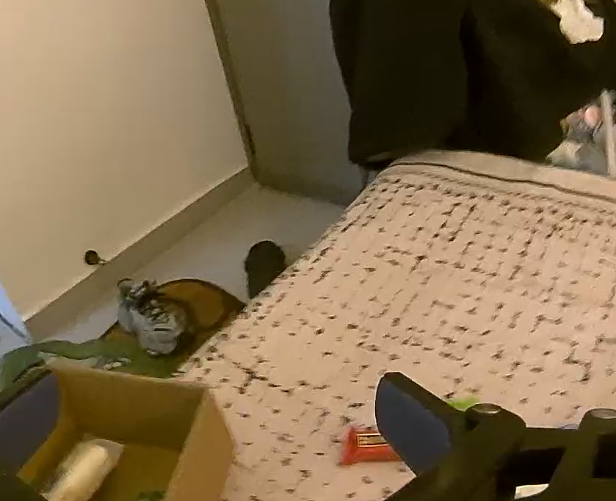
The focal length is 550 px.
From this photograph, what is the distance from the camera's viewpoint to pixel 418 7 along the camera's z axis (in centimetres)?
65.1

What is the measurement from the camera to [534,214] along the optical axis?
1.963ft

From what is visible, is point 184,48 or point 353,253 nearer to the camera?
point 353,253

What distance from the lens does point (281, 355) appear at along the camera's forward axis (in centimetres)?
50.9

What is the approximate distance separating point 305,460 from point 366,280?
0.219 m

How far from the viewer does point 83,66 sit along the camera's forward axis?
4.085 ft

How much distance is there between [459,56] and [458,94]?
0.172 ft

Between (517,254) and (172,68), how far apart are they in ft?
3.977

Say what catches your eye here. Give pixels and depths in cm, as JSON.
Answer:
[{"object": "bed", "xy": [530, 289], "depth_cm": 51.0}, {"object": "red candy bar", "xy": [362, 442], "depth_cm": 39.9}]

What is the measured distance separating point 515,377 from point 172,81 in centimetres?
132.1

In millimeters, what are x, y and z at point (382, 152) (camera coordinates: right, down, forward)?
(114, -146, 817)

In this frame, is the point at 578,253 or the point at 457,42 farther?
the point at 457,42

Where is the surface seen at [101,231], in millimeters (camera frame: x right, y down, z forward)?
(-554, -53, 1409)

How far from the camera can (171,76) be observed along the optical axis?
4.834ft

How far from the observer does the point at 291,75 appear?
149.7 cm

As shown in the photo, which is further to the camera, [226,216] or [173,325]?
[226,216]

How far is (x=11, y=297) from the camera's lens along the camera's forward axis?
48.49 inches

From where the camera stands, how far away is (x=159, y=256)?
1.543 meters
